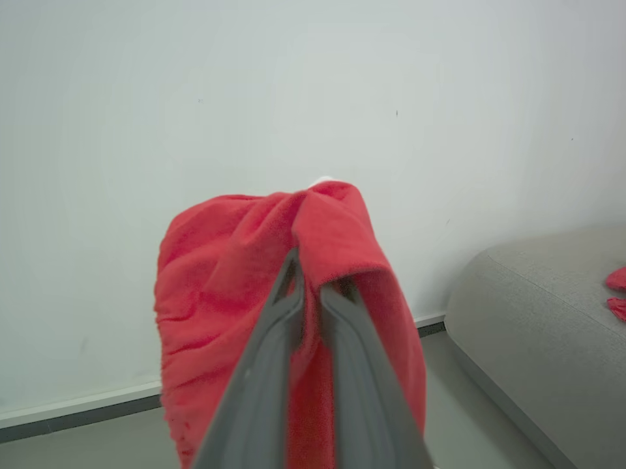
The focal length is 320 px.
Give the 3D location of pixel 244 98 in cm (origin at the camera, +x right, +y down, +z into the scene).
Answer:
(-10.3, -20.5, 47.1)

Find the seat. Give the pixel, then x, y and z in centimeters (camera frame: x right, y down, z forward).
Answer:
[563,345], at (39.5, 17.6, 50.2)

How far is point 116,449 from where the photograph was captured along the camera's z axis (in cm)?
54.7

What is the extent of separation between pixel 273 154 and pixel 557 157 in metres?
0.76

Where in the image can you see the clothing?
[248, 252]

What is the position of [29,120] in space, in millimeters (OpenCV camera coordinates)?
(-358, -144, 378)

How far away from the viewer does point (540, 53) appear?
0.65 meters

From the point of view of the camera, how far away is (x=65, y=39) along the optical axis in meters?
0.36

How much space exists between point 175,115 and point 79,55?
13.0 cm

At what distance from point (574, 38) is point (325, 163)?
2.089ft

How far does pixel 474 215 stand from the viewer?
783mm

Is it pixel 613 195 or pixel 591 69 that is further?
pixel 613 195

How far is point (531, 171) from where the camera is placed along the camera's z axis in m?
0.80

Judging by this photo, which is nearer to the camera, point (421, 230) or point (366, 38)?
point (366, 38)

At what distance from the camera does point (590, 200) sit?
0.96 meters

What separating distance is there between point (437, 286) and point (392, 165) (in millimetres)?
385

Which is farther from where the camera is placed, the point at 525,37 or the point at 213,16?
the point at 525,37

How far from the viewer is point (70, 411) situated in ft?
1.80

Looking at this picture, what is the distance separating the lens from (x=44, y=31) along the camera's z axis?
0.35m
